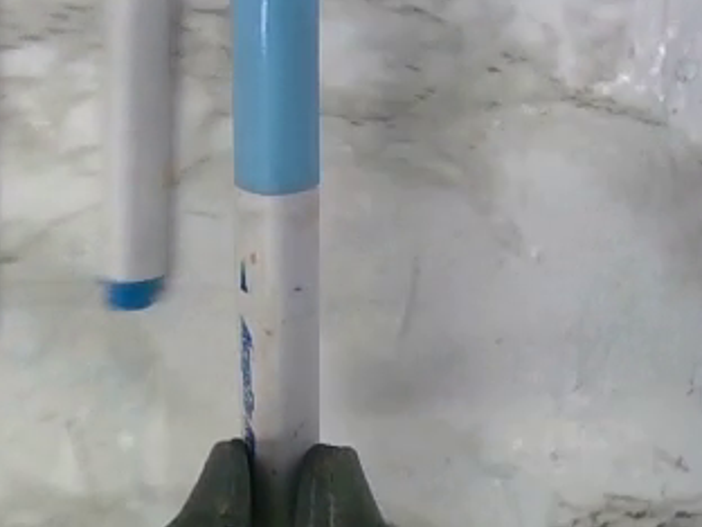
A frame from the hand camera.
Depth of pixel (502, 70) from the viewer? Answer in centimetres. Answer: Looks like 17.5 centimetres.
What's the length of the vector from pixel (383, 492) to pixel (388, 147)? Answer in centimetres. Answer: About 7.5 centimetres apart.
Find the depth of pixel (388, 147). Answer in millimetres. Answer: I'd estimate 179 millimetres.
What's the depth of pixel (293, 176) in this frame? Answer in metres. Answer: 0.127 metres, roughly.
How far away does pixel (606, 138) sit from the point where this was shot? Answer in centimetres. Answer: That's 17.6 centimetres.
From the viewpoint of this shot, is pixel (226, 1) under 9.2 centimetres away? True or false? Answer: false
